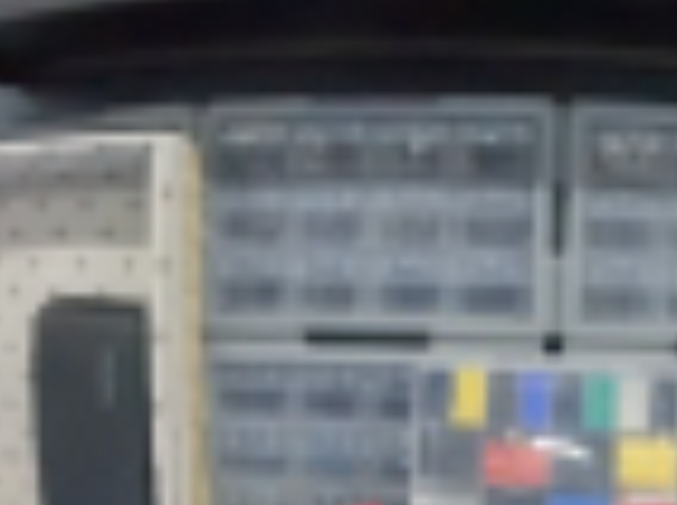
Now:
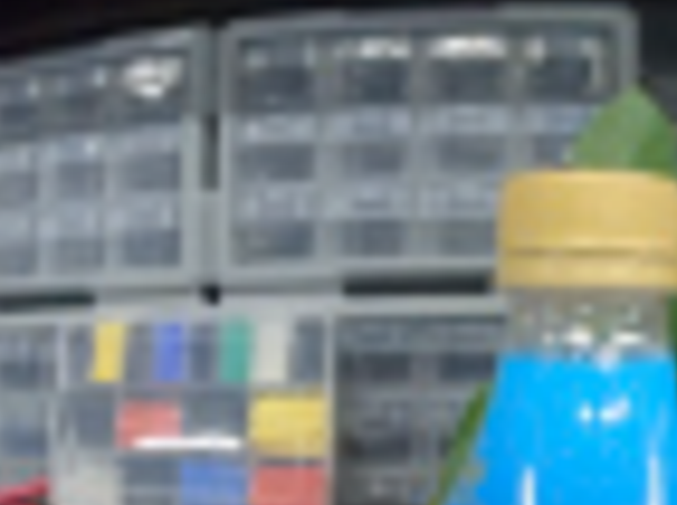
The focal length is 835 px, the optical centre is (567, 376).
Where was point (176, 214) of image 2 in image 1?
[525, 272]
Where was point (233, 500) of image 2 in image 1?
out of view
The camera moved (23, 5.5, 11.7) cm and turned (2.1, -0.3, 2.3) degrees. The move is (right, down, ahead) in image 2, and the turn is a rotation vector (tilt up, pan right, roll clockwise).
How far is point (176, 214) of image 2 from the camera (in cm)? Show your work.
Match in image 1: (525, 272)
Lens distortion: too large to triangulate
Depth by eye ≈ 51.6 cm
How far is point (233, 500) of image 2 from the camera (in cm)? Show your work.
Match in image 1: out of view, so can't triangulate
Depth by eye ≈ 47.0 cm
